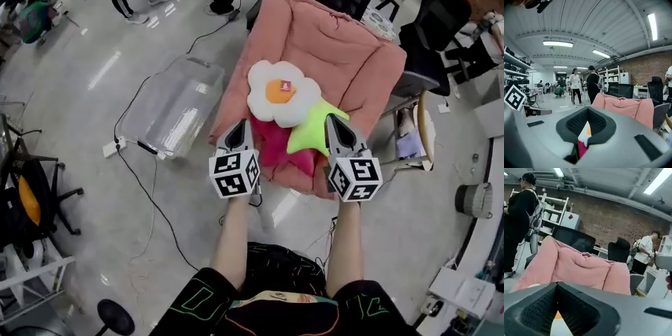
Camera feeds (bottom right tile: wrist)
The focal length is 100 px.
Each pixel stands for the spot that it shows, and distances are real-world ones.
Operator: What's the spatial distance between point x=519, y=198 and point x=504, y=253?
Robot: Just about 814 mm.
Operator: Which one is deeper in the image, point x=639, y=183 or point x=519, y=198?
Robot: Point x=639, y=183 is further away.
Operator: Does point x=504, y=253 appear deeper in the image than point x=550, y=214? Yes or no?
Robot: no
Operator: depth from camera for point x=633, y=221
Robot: Its depth is about 3383 mm.
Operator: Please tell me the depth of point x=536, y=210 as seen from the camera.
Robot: Point x=536, y=210 sits about 998 mm away.
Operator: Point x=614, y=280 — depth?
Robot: I'd say 666 mm.
